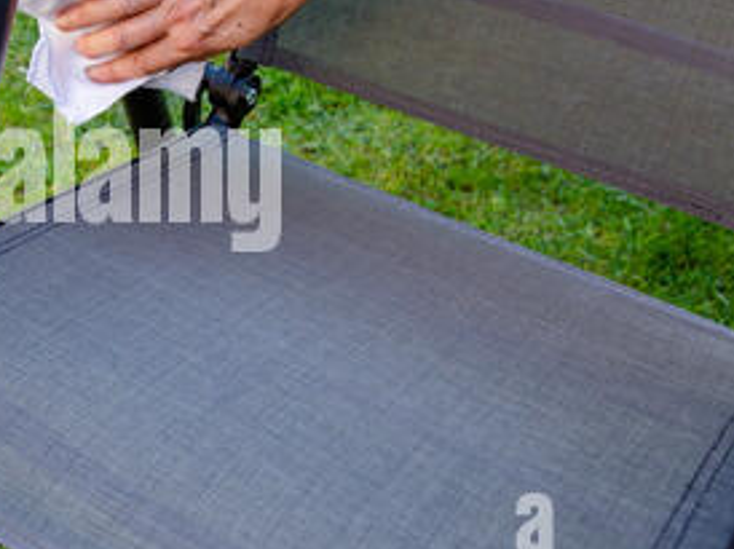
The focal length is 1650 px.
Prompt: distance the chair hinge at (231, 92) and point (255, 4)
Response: The real-world distance between the chair hinge at (231, 92) and point (255, 4) is approximately 5.3 inches.

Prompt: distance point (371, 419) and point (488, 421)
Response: The real-world distance between point (371, 419) and point (488, 421) is approximately 2.7 inches.

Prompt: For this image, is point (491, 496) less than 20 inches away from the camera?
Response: no

